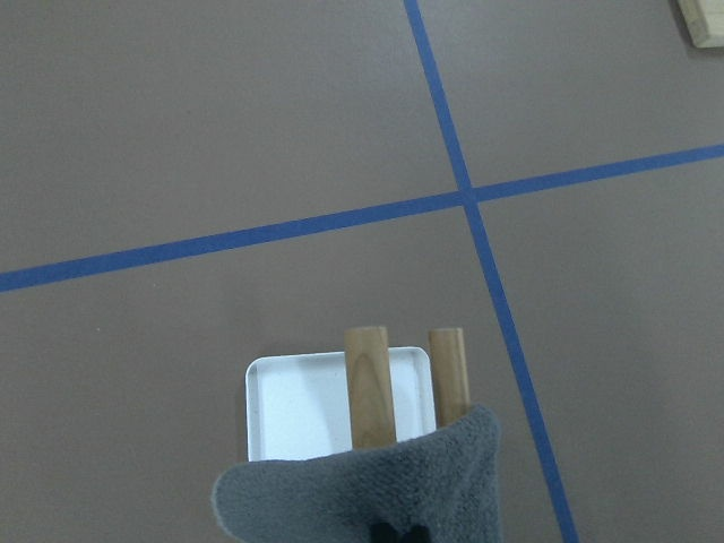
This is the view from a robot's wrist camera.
| camera depth of the point at (274, 147) | 13 inches |
| the point at (583, 260) range from camera | 14 inches |
| depth to the point at (108, 286) | 11 inches |
